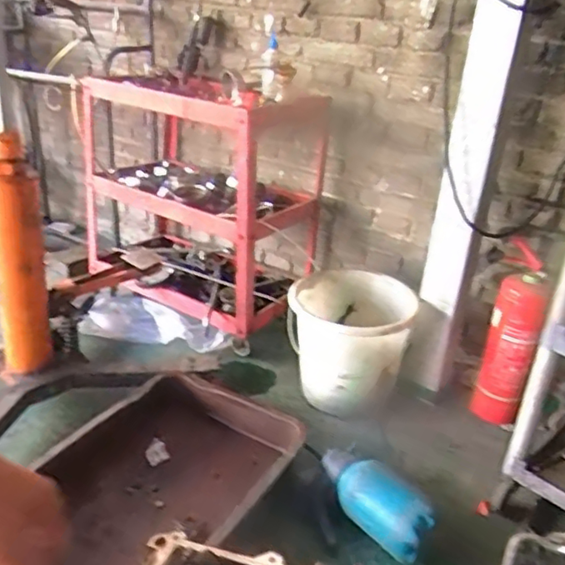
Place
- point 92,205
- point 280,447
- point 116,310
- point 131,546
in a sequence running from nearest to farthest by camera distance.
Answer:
point 131,546, point 280,447, point 116,310, point 92,205

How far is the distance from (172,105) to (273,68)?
0.285 m

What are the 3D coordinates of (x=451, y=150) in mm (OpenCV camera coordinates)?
(421, -329, 1451)

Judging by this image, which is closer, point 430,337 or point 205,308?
point 430,337

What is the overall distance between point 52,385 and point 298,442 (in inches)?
24.98

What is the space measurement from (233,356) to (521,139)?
952 millimetres

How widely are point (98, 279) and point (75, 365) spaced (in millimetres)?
235

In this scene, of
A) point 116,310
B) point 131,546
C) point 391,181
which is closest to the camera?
point 131,546

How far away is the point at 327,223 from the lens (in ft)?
6.015

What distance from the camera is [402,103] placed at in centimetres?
152.7

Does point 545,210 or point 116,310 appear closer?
point 545,210

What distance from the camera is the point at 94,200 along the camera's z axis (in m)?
2.187

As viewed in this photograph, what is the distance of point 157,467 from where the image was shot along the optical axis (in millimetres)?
1318

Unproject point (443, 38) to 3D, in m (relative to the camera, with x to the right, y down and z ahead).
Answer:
(0.367, -0.555, 1.325)

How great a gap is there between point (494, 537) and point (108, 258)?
4.658 feet

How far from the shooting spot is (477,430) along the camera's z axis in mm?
1451

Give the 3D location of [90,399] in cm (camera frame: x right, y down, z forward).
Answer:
(-47.5, 29.0, 144.0)

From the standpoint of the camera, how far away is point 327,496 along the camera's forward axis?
1.269 m

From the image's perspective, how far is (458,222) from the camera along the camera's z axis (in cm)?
135.2

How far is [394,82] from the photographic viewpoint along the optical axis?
4.988 feet

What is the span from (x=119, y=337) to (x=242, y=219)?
22.30 inches

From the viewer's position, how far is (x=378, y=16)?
57.32 inches

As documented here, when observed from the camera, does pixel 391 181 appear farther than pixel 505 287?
Yes
